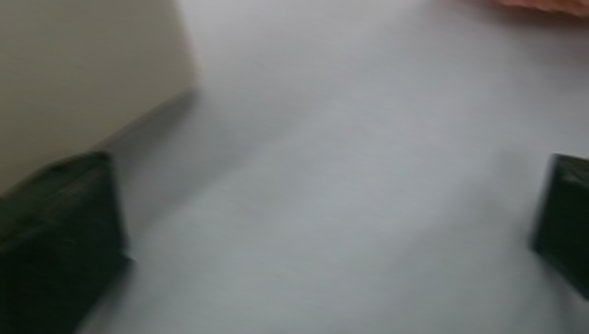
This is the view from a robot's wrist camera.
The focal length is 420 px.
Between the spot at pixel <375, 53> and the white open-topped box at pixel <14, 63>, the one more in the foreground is the white open-topped box at pixel <14, 63>.
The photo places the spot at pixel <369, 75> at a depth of 11.5 cm.
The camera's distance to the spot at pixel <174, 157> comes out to 9.4 cm.
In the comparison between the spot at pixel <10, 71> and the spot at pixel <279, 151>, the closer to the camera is the spot at pixel <10, 71>.
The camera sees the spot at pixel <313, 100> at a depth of 10.4 cm.
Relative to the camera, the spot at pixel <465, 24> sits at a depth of 12.4 cm.
